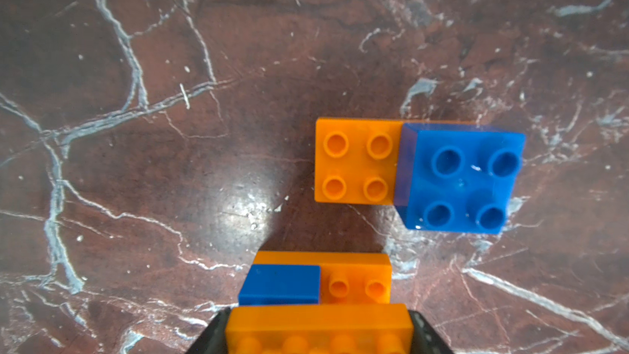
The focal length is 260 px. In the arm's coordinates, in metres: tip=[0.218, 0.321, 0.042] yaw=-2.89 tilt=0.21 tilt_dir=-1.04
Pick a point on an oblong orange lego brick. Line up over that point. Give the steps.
Oblong orange lego brick: at (316, 318)
Spot straight below the gripper: (318, 323)
Offset right in the image ≈ 0.000 m
Offset up in the image ≈ 0.008 m
Image right, in the arm's axes = (cos(yaw), sin(yaw)) = (cos(-2.89), sin(-2.89)) = (-0.969, -0.249)
Image up, in the arm's axes = (-sin(yaw), cos(yaw)) = (0.249, -0.969)
Move = offset right * image right + offset up * image up = 0.000 * (-0.969, -0.249) + 0.008 * (0.249, -0.969) = (0.002, -0.008) m
Goal = tip + move = (0.218, 0.321) + (0.002, -0.008) = (0.220, 0.313) m
Distance to move = sqrt(0.002^2 + (-0.008)^2) = 0.008 m
Lined up to begin with (within 0.02 m)? 0.008 < 0.02, so yes
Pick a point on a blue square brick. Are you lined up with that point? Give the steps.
Blue square brick: at (420, 175)
Spot straight below the gripper: (318, 323)
Offset right in the image ≈ 0.031 m
Offset up in the image ≈ 0.054 m
Image right, in the arm's axes = (cos(yaw), sin(yaw)) = (cos(-2.89), sin(-2.89)) = (-0.969, -0.249)
Image up, in the arm's axes = (-sin(yaw), cos(yaw)) = (0.249, -0.969)
Move = offset right * image right + offset up * image up = 0.031 * (-0.969, -0.249) + 0.054 * (0.249, -0.969) = (-0.017, -0.060) m
Goal = tip + move = (0.218, 0.321) + (-0.017, -0.060) = (0.201, 0.261) m
Distance to move = sqrt((-0.017)^2 + (-0.060)^2) = 0.062 m
Lined up (within 0.02 m)? 0.062 >= 0.02, so no
